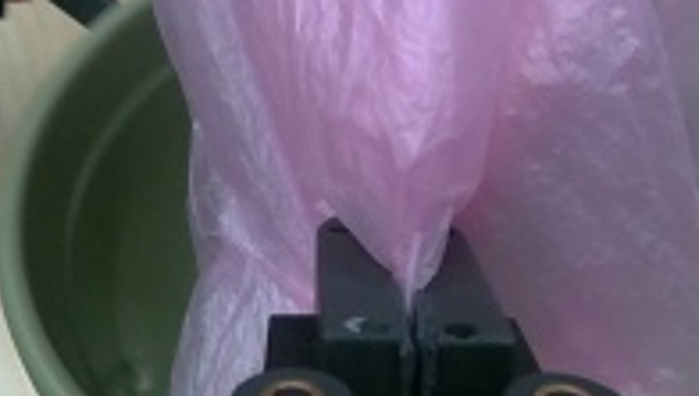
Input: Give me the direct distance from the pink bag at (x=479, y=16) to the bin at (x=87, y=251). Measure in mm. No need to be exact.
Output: 181 mm.
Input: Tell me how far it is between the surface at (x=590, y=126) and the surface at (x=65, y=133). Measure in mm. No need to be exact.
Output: 181 mm.
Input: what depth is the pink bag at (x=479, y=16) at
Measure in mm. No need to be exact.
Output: 97 mm.
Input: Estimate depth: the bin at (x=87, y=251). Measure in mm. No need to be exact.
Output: 243 mm.
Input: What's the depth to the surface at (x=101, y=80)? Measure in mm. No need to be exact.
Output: 251 mm.
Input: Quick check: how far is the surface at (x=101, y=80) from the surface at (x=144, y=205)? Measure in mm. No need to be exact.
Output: 47 mm.
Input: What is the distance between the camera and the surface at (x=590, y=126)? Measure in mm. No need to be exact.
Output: 105 mm.
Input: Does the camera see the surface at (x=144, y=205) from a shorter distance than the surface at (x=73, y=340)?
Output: Nope.
